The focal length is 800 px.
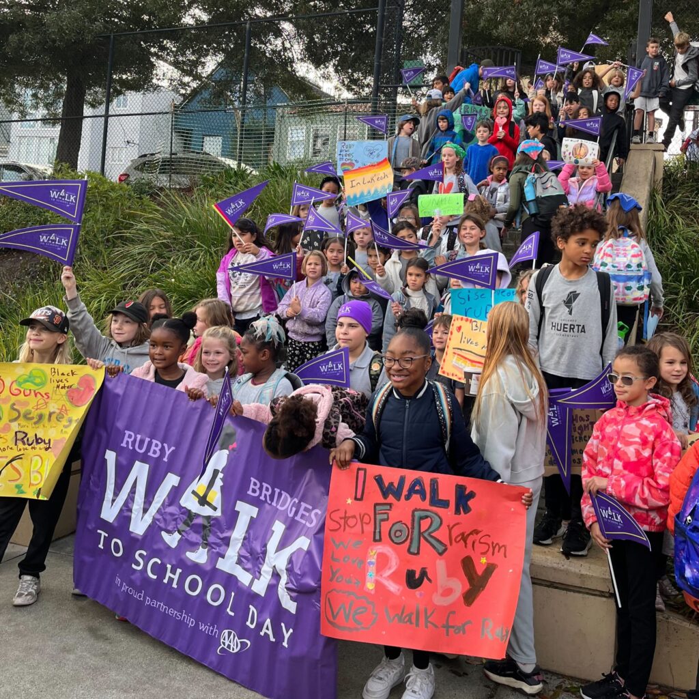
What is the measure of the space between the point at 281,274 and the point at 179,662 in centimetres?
383

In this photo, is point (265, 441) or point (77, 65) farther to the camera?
point (77, 65)

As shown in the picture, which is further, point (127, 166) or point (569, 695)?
point (127, 166)

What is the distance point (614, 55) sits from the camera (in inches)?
808

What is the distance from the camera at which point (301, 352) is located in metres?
6.98

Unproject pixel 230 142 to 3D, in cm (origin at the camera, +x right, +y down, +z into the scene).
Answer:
(-216, -375, 1441)

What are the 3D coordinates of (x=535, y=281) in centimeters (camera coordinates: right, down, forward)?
(116, -42, 497)

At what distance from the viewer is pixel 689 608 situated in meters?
4.10

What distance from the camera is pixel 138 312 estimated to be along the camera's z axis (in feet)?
17.5

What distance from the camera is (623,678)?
3.79 metres

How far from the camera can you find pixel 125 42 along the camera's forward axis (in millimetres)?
18062

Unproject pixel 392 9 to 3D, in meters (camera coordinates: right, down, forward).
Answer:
(0.81, -6.36, 14.86)

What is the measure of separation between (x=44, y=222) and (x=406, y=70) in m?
6.92

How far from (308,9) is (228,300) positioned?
1587 centimetres

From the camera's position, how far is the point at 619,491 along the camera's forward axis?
3686mm

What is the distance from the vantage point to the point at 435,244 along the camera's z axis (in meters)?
7.95

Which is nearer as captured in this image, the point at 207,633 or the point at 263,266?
the point at 207,633

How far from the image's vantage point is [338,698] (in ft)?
12.3

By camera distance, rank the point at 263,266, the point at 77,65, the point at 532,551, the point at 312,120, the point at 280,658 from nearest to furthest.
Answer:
the point at 280,658 → the point at 532,551 → the point at 263,266 → the point at 312,120 → the point at 77,65

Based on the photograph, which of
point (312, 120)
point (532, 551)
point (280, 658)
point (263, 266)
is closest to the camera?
point (280, 658)

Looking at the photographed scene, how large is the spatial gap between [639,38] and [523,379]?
12.1 metres

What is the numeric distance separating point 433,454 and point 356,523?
484 millimetres

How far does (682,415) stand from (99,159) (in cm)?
1415
